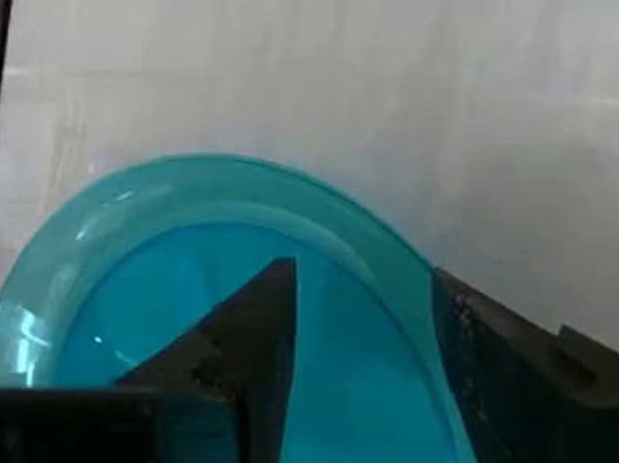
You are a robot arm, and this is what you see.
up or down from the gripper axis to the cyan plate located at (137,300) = Down.
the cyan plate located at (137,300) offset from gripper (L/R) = Left: 2.5 inches.
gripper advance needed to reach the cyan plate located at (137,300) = 1.9 inches.
